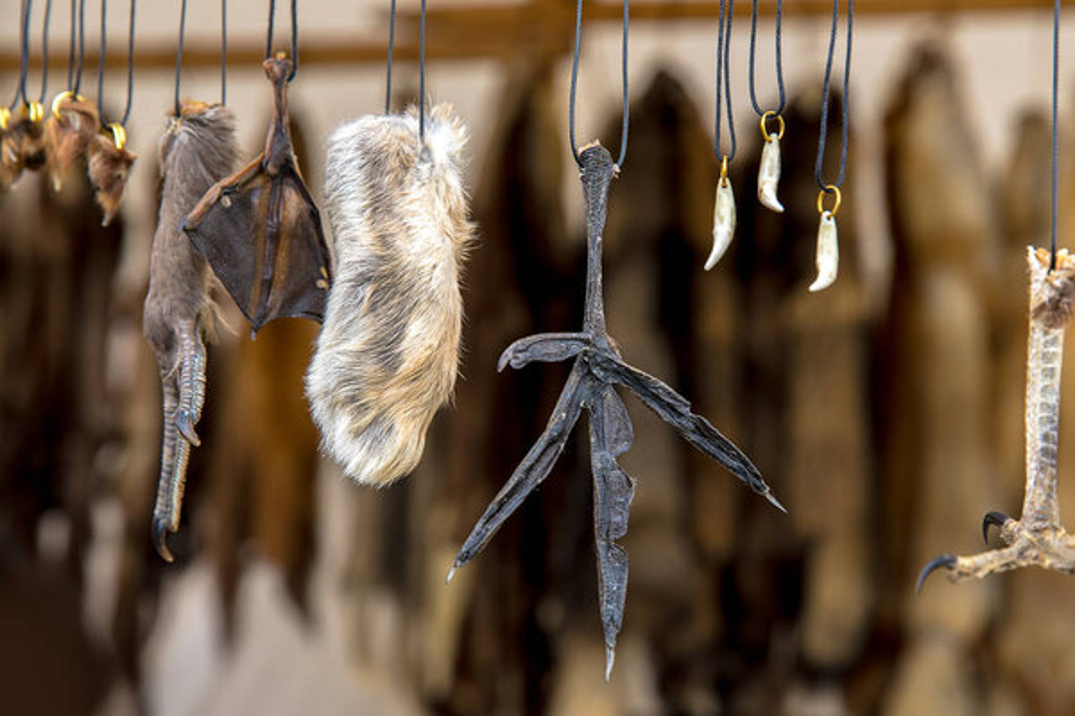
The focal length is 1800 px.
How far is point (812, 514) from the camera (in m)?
0.698
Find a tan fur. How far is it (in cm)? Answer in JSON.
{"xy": [389, 290], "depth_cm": 49.5}
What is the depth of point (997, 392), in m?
0.696
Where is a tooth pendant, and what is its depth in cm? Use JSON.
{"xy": [722, 221], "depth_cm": 48.7}
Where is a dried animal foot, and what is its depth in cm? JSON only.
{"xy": [604, 423], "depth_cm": 46.8}
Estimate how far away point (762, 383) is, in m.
0.717
